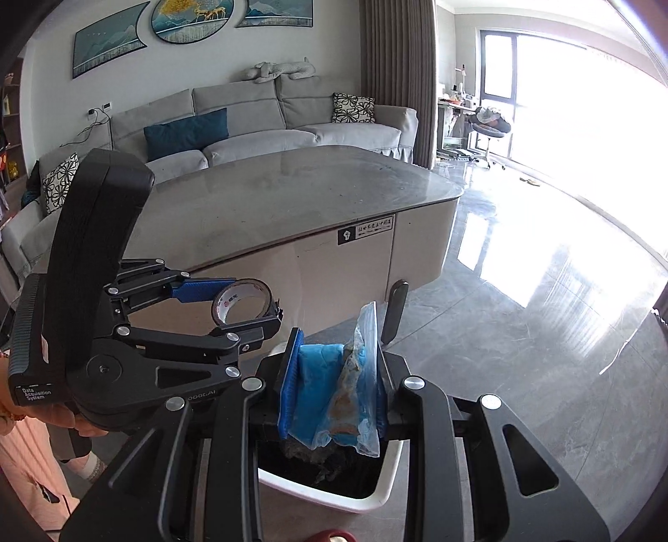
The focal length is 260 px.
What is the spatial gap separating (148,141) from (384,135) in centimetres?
177.8

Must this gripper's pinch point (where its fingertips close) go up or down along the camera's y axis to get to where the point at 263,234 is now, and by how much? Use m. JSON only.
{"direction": "up", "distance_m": 0.094}

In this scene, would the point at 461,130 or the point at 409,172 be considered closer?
the point at 409,172

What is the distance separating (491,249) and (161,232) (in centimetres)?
132.4

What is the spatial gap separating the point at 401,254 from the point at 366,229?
12.6 centimetres

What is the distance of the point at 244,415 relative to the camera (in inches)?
2.57

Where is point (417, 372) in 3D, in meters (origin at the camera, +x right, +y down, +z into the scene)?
(0.221, 0.263, 0.618)

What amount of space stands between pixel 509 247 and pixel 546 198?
1641 millimetres

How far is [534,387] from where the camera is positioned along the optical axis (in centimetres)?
51.5

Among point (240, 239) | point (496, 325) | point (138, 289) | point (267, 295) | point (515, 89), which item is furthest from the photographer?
point (515, 89)

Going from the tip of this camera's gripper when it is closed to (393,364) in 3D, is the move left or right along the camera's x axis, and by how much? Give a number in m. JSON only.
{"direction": "right", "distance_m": 0.021}

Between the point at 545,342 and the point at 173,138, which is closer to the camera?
the point at 545,342

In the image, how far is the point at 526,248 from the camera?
112.9 centimetres

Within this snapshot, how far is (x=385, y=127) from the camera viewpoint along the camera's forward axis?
178.0 centimetres

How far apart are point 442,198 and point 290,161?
0.478 m

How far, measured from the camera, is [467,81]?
2.622 metres

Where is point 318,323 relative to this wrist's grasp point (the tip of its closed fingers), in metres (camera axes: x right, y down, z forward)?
(-0.032, 0.066, 0.383)

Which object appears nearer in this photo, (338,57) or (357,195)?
(357,195)

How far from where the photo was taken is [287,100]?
1814 mm

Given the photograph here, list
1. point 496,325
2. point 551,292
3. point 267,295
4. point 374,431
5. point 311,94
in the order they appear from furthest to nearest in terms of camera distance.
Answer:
point 311,94 > point 551,292 > point 496,325 > point 267,295 > point 374,431

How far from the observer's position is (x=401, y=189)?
0.522 meters

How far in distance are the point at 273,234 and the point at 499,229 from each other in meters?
1.432

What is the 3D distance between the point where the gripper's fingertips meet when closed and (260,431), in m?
0.067

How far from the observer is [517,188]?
202.0 cm

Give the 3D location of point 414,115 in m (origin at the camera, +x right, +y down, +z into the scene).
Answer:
(0.689, -1.345, 1.797)

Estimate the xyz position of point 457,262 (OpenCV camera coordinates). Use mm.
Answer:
(540, -49, 1024)

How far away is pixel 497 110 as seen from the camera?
2263 mm
